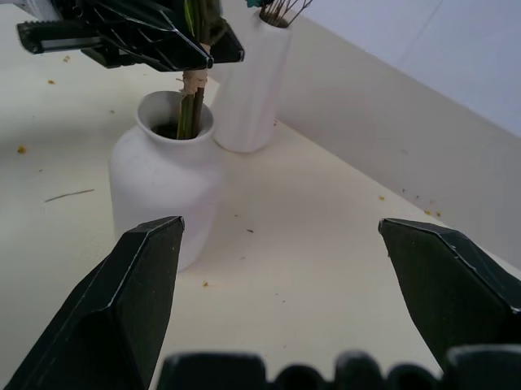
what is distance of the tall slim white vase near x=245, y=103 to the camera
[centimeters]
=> About 36.3 centimeters.
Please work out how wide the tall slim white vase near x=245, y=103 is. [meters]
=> Probably around 0.063 meters.
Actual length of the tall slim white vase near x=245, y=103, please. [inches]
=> I'd put the tall slim white vase near x=245, y=103 at 5.8 inches.
